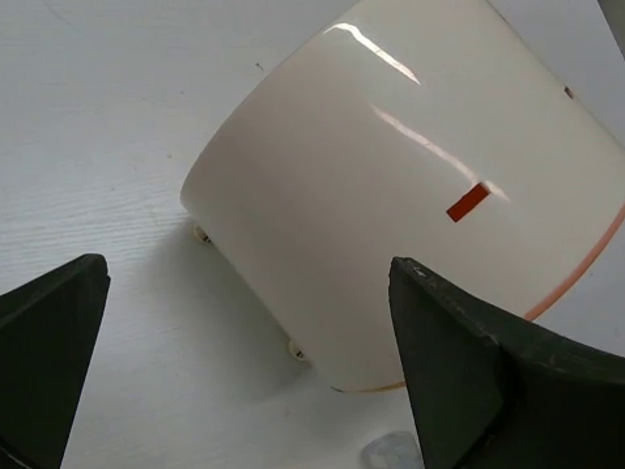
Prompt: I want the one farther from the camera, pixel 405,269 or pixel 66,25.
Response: pixel 66,25

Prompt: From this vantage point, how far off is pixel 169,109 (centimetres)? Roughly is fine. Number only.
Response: 46

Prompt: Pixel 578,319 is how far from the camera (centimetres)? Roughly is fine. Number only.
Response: 60

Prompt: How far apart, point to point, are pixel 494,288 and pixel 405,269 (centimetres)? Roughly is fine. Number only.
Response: 13

